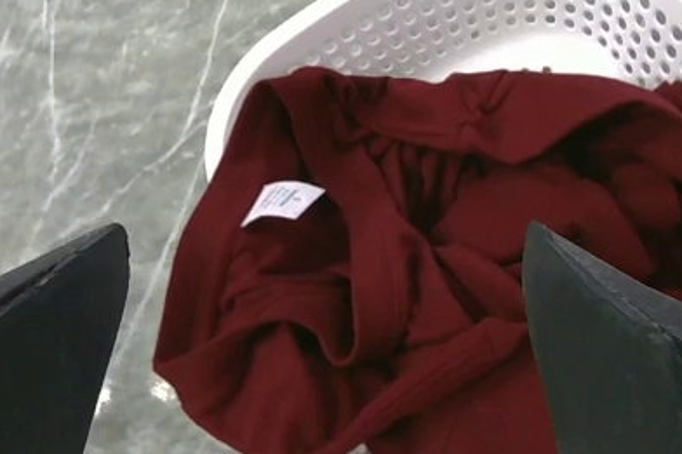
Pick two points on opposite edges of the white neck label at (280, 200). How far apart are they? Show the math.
Physical span ≈ 3.4 cm
Opposite edges: (252, 205), (322, 195)
Apparent span = √((322 - 252)² + (205 - 195)²) = 71 px
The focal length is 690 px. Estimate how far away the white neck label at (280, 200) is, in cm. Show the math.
Distance = focal length · physical span / apparent span = 690 · 3.4 / 71 = 33.0 cm
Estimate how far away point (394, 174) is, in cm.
36.8
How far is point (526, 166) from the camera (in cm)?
32.4
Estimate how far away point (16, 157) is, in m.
0.500
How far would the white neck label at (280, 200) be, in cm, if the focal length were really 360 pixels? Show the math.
Distance = focal length · physical span / apparent span = 360 · 3.4 / 71 = 17.2 cm
